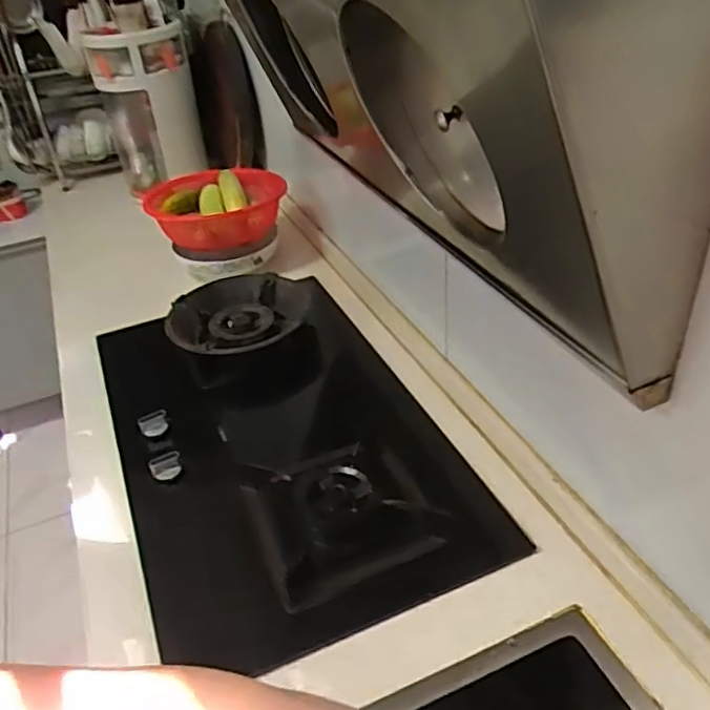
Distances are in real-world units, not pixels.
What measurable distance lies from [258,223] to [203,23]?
0.612 metres

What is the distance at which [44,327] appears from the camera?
175.1 centimetres

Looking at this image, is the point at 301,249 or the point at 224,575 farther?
the point at 301,249

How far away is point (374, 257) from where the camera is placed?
136.5cm

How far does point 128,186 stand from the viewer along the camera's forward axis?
1.703m

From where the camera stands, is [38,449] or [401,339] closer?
[401,339]

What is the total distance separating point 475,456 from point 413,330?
26.4cm

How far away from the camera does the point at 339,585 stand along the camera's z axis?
2.504 feet

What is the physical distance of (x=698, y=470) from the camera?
81.2 cm

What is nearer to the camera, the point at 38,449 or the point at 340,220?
the point at 340,220

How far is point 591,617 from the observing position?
72.7 cm

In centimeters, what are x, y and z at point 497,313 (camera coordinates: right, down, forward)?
(21.3, -6.2, 99.7)

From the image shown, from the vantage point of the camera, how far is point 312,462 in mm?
908

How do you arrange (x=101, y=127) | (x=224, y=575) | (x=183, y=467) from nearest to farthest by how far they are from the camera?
(x=224, y=575) < (x=183, y=467) < (x=101, y=127)

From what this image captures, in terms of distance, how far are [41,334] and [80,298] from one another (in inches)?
12.35

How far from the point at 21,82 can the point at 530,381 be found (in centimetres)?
146.0

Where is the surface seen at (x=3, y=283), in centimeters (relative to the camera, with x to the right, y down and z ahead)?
(-89.2, -18.3, 168.8)

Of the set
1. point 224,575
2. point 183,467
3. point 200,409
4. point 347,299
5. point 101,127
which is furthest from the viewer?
point 101,127

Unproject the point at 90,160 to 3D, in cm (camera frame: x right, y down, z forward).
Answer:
(-69.1, -51.0, 174.0)

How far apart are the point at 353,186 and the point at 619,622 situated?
2.969ft

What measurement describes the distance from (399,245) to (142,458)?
64.8 cm

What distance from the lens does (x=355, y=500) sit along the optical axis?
83.5 cm

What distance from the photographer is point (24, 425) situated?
1951 millimetres
